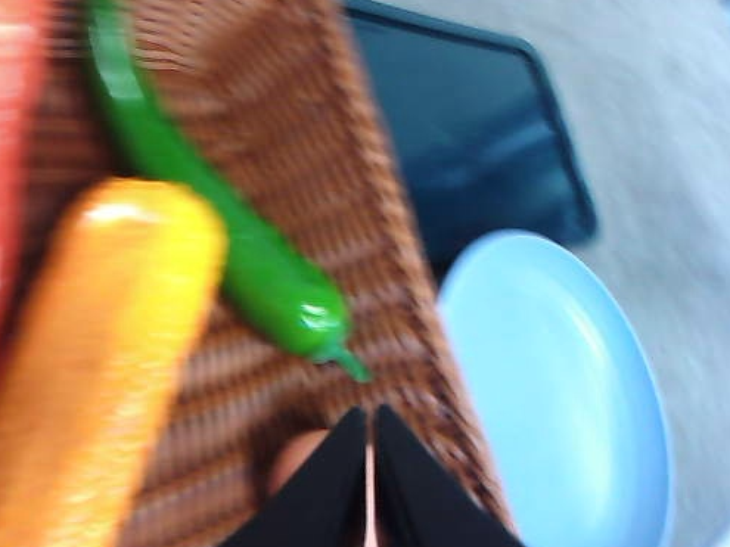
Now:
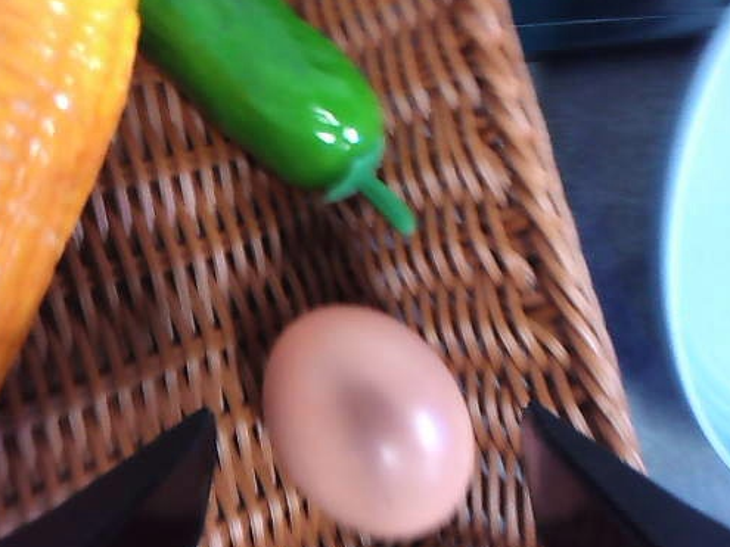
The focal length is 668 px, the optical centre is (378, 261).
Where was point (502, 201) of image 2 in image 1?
[418, 360]
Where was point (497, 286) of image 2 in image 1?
[418, 415]
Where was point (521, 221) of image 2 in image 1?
[431, 373]
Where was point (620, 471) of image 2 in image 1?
on the gripper
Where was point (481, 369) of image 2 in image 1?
hidden
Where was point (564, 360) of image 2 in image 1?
[463, 461]
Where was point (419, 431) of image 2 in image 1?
hidden
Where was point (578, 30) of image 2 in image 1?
[452, 248]
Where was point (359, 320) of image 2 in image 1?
hidden
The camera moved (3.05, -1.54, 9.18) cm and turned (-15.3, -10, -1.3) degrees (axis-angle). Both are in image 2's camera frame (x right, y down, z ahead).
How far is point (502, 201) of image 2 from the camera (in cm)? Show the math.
Match in image 1: (418, 360)
Lens distortion: small
Corrected for the turn = (418, 360) rotated by (15.3, 10, 1.3) degrees = (537, 183)
Parallax in x = 537 − 502 = 35 px
Pixels from centre = 537 − 378 = 159 px
Depth = (focal length × move right − pixels from centre × move ahead) ÷ parallax = (668 × 3.05 − 159 × 9.18) ÷ 35 = (2037.4 − 1459.62) ÷ 35 = 577.78 ÷ 35 = 16.5 cm
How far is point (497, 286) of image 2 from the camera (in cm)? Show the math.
Match in image 1: (418, 415)
Lens distortion: small
Corrected for the turn = (418, 415) rotated by (15.3, 10, 1.3) degrees = (534, 237)
Parallax in y = 237 − 286 = -49 px
Pixels from centre = 237 − 261 = -24 px
Depth = (focal length × move down − pixels from centre × move ahead) ÷ parallax = (668 × (-1.54) − (-24) × 9.18) ÷ (-49) = (-1028.72 − (-220.32)) ÷ (-49) = -808.4 ÷ (-49) = 16.5 cm
